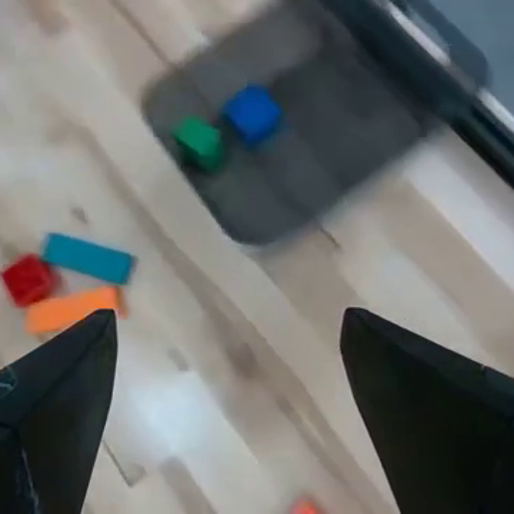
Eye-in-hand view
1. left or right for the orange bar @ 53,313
left
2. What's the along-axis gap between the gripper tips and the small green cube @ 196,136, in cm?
26.2 cm
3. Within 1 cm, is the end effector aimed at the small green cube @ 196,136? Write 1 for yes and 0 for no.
0
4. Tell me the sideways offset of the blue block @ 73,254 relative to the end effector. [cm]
left by 10.9 cm
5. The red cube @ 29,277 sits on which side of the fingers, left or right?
left
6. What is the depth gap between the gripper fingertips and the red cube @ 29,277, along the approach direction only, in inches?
9.3 in
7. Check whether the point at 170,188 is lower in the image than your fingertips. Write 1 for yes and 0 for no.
0
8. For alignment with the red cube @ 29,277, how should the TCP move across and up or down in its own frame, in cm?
left by 14.2 cm / down by 8.7 cm
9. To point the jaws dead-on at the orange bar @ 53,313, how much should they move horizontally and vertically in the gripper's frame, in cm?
left by 12.2 cm / down by 11.2 cm
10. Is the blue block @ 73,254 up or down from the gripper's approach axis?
down
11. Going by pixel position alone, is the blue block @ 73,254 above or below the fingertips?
above
